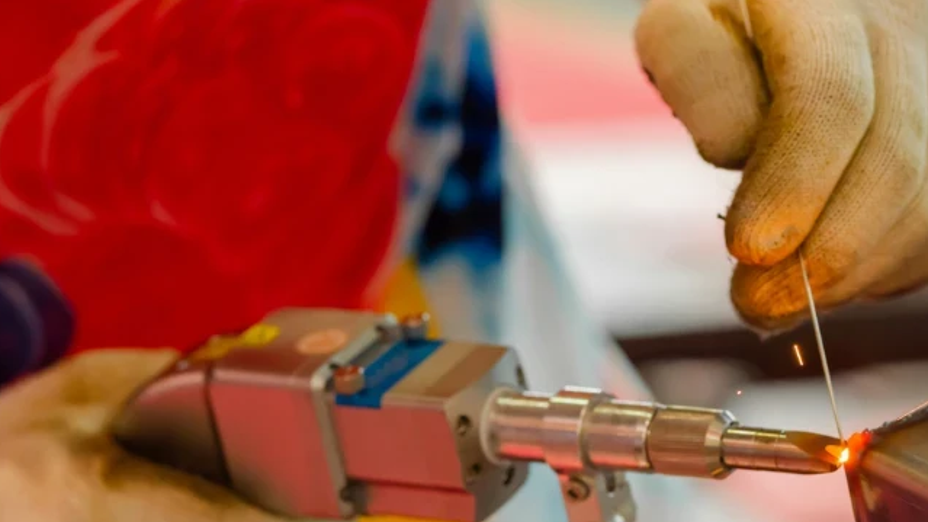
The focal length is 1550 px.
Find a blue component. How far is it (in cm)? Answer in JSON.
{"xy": [389, 372], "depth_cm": 60.0}
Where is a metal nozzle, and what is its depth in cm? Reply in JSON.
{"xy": [642, 438], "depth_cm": 55.9}
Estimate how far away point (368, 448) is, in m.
0.604
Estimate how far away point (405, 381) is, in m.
0.591
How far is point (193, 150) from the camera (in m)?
0.811
